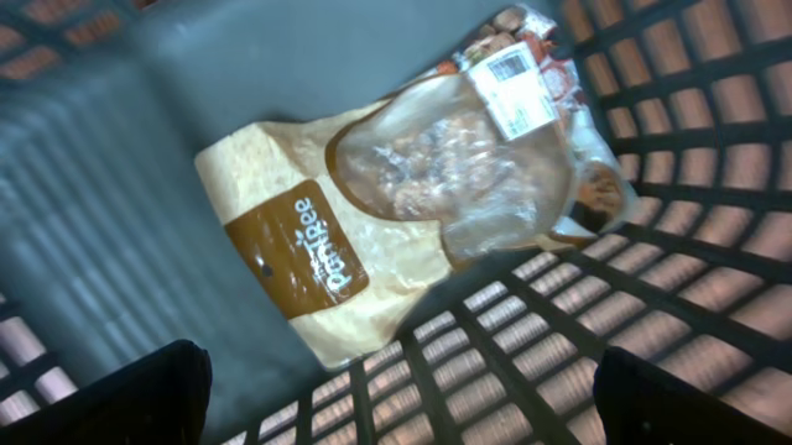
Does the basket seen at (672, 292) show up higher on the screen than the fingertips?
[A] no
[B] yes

B

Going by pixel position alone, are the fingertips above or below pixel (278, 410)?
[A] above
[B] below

A

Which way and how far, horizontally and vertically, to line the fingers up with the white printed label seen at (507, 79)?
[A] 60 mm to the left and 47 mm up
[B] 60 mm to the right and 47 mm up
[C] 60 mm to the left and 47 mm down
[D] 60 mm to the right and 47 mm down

B

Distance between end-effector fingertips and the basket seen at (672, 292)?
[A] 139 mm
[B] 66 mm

A

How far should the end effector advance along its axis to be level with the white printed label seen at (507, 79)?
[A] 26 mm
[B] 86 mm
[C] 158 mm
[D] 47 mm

C

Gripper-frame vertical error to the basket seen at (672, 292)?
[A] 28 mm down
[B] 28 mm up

A

